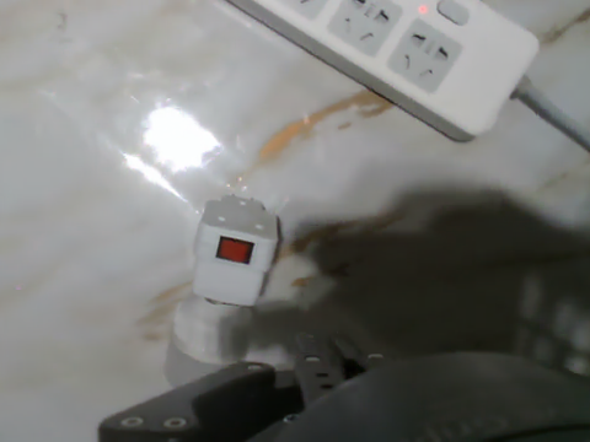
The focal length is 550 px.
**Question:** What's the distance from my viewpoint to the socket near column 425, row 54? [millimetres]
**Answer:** 330

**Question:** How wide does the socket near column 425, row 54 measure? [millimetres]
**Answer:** 34

